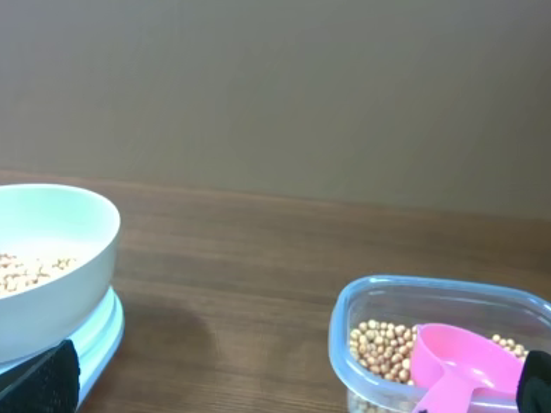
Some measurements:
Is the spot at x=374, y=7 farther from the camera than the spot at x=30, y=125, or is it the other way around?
The spot at x=30, y=125

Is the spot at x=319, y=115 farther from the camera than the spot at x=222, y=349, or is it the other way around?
The spot at x=319, y=115

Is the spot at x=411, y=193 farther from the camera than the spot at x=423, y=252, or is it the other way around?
The spot at x=411, y=193

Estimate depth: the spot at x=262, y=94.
About 0.588 metres

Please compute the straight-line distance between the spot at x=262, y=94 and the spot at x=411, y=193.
About 0.241 metres

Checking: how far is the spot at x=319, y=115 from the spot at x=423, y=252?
About 0.217 metres

